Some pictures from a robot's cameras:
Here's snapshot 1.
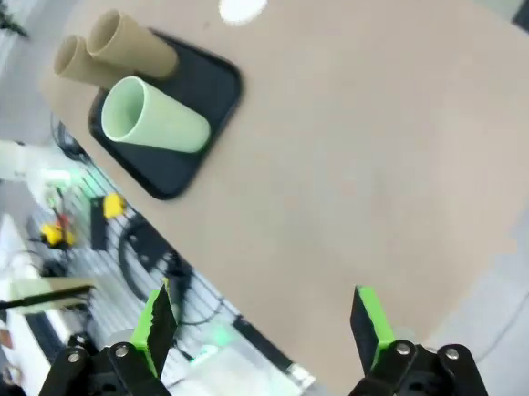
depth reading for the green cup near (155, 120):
398 mm
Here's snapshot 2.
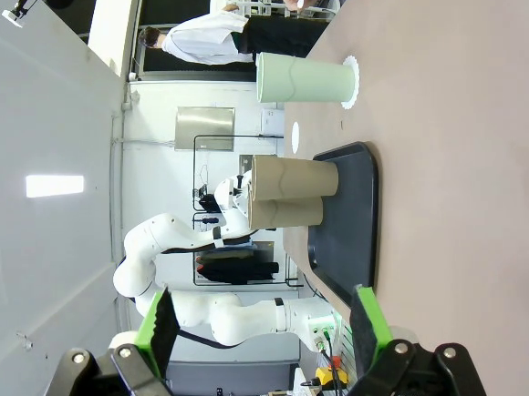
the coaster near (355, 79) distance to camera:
517 mm
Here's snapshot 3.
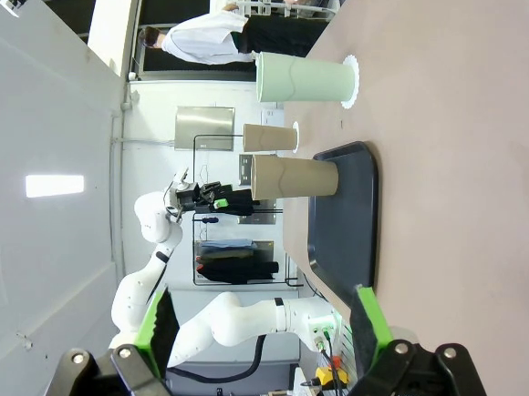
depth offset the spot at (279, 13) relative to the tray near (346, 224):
2502 mm
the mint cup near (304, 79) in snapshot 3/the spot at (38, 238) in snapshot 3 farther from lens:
the spot at (38, 238) in snapshot 3
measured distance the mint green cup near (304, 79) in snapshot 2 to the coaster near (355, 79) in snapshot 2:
88 mm
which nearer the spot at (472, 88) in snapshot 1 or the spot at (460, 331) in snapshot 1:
the spot at (472, 88) in snapshot 1
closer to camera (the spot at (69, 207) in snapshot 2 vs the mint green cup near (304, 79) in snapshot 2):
the mint green cup near (304, 79) in snapshot 2
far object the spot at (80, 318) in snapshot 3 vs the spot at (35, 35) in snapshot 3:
the spot at (80, 318) in snapshot 3
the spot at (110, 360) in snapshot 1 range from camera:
85 mm
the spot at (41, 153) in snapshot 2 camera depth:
2179 mm
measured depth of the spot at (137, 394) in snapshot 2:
72 mm
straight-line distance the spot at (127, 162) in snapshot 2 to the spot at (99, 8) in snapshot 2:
2250 mm
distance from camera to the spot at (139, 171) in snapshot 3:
4086 mm
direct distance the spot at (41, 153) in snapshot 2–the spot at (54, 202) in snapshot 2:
458 mm
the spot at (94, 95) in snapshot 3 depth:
3110 mm
